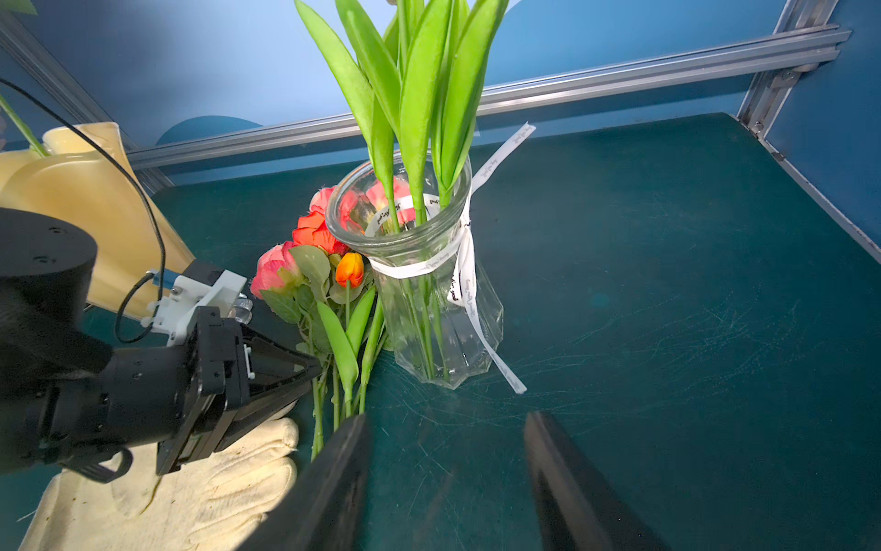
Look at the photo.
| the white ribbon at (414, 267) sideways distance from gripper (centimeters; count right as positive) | -1.9 |
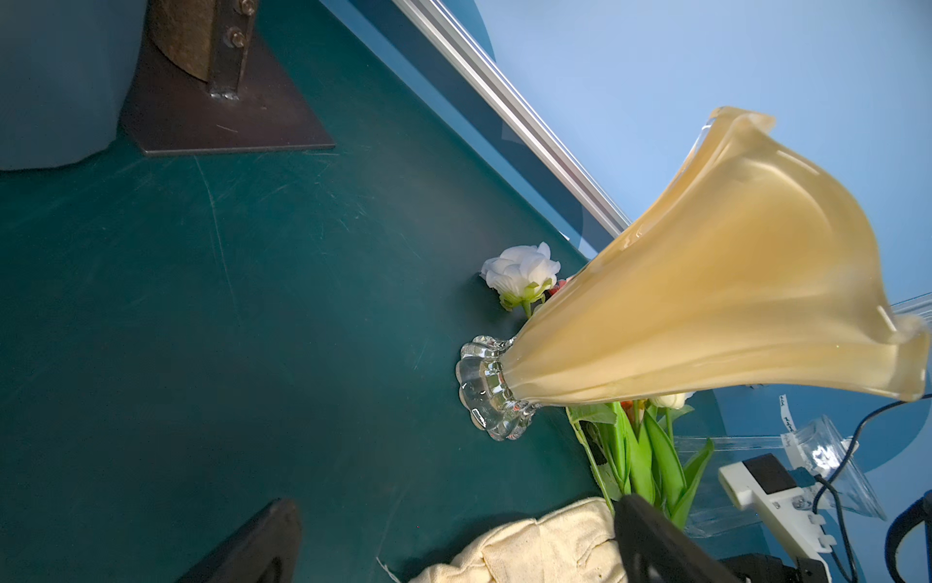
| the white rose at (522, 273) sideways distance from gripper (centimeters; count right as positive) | 5.7 |
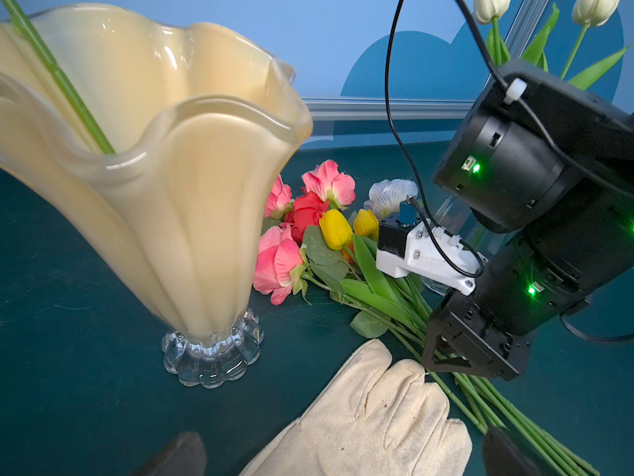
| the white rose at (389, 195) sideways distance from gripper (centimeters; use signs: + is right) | 6.3 |
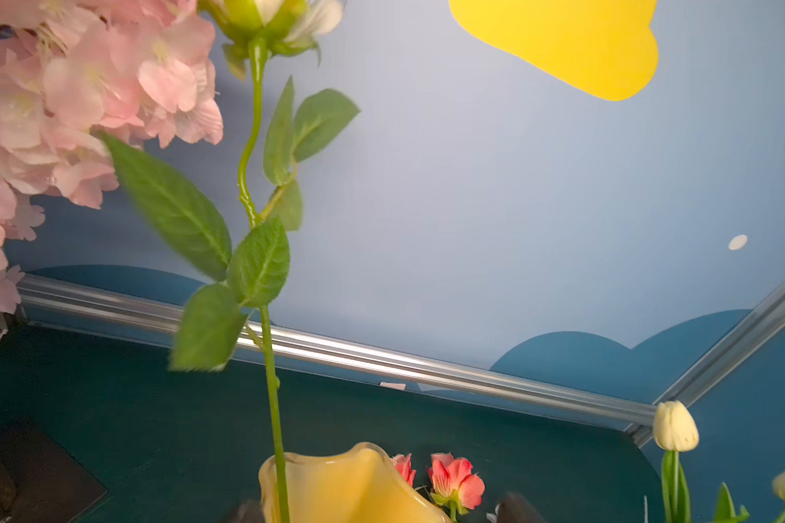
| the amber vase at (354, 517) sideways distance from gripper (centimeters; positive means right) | -1.9 |
